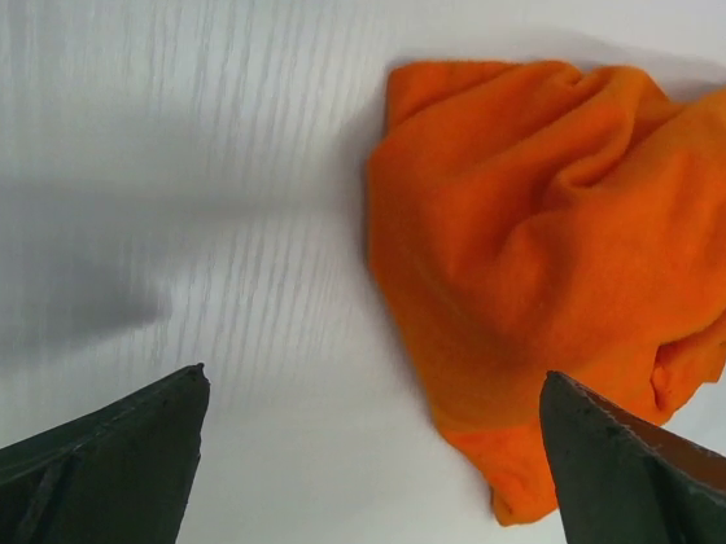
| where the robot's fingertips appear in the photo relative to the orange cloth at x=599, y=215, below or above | below |
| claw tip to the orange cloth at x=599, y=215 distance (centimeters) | 7.6 |
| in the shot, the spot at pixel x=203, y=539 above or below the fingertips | below |
